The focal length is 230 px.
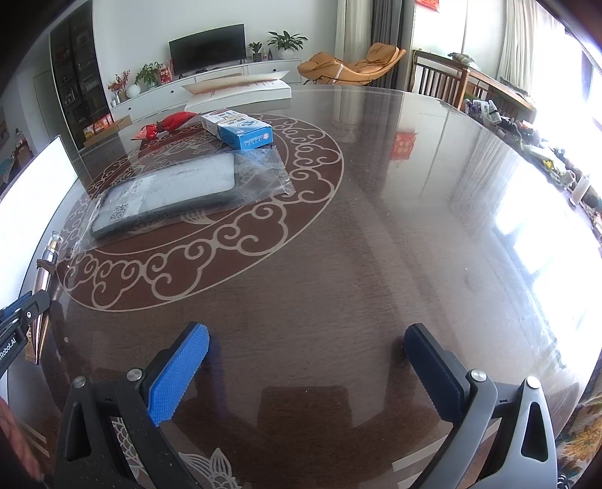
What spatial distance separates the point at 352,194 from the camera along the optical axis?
18.2 centimetres

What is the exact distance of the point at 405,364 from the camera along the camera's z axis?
104mm

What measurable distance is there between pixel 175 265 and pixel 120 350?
7.0 cm

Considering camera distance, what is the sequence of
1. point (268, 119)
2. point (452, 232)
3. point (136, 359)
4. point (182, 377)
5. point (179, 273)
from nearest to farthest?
point (182, 377) → point (136, 359) → point (179, 273) → point (452, 232) → point (268, 119)

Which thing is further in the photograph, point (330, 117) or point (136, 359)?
point (330, 117)

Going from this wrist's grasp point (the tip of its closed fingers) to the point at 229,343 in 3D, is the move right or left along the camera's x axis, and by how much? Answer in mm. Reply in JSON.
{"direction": "left", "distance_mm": 40}

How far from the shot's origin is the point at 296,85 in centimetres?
44.7

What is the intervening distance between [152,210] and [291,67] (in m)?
2.831

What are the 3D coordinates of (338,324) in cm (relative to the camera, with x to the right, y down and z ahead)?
(1.8, 3.5, 11.8)

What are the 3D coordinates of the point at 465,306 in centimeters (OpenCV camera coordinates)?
(10.4, 3.1, 12.1)

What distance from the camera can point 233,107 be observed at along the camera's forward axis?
0.349m

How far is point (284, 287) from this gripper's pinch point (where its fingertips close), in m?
0.024

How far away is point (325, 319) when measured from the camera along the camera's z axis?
120 mm

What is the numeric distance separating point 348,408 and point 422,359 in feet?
0.136

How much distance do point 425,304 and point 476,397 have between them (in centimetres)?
7.9

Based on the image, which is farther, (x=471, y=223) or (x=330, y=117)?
(x=330, y=117)

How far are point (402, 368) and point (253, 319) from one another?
0.275 ft

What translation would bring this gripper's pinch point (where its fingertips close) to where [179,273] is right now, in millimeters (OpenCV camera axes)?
(-83, -26, 7)

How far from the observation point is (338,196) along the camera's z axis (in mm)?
181

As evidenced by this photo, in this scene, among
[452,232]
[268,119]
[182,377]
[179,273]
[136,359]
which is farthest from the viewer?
[268,119]

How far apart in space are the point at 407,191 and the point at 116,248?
261 mm

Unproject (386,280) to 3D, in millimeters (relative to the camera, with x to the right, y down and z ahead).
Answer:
(50, 13, 134)

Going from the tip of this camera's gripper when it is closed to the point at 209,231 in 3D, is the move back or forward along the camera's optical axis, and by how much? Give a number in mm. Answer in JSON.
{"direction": "forward", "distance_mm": 29}

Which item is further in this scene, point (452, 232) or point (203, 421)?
point (452, 232)

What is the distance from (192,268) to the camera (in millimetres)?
139

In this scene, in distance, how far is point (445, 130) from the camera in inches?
12.17

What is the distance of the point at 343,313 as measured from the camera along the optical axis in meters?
0.122
